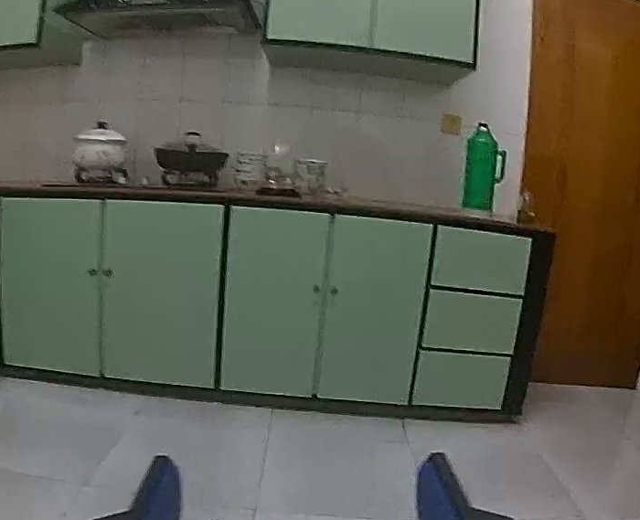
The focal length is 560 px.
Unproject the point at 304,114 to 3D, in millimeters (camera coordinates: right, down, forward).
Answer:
(-63, -643, 2422)

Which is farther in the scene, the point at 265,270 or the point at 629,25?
the point at 629,25

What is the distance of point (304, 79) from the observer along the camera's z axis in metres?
2.398

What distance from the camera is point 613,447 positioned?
6.325 feet

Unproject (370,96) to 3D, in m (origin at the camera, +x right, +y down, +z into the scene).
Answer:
(0.226, -0.728, 2.411)

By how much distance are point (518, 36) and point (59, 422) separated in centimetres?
250.8

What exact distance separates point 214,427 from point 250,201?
793 millimetres

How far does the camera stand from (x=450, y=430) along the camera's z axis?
6.562ft

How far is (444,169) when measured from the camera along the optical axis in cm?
246.6

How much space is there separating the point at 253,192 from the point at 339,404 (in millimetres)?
851

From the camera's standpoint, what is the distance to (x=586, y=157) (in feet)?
8.065

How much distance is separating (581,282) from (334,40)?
164.4 cm

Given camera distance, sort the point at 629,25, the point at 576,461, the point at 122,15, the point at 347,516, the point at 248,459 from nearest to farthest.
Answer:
the point at 347,516 → the point at 248,459 → the point at 576,461 → the point at 122,15 → the point at 629,25

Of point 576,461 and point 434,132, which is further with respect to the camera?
point 434,132

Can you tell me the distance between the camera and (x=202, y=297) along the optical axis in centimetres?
199.1

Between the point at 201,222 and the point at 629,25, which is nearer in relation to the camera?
the point at 201,222

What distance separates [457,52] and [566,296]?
4.334 feet

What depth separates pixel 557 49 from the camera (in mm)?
2373

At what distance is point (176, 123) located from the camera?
2.419 meters

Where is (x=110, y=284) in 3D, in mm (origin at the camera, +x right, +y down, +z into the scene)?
(-777, 81, 1981)

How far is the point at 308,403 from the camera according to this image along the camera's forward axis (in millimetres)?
2064

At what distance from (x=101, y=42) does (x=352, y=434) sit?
6.716 ft

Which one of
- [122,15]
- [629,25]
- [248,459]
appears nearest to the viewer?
[248,459]
